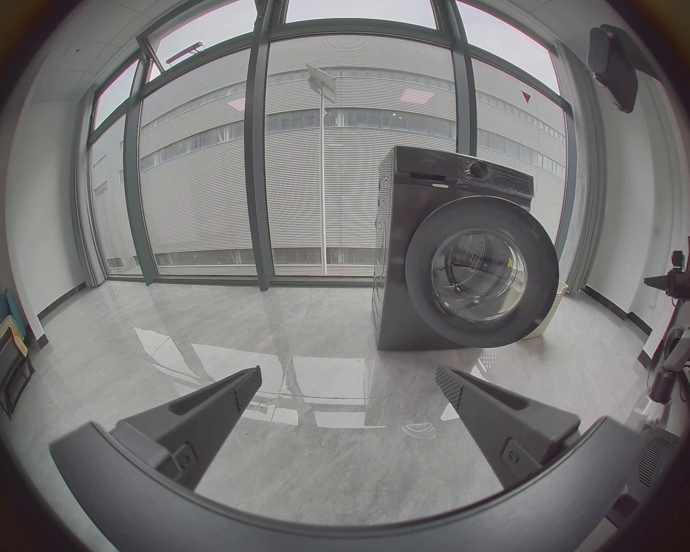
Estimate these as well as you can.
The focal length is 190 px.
Prompt: More than 9 feet between the camera and point <324, 273>? Yes or no?
Response: no

Prompt: I need the actual distance from point <203, 199> to point <414, 210>, not the on-screen one.
Response: 5.2 feet

Prompt: Next, the distance between point <428, 378> and point <324, 273>.
Response: 3.5 feet

Prompt: What is the true 3D distance from point <274, 199> to point <328, 424>?
Response: 4.5 feet

Prompt: Which is closer to the camera if you compare point <414, 210> and point <203, 199>?
Response: point <414, 210>

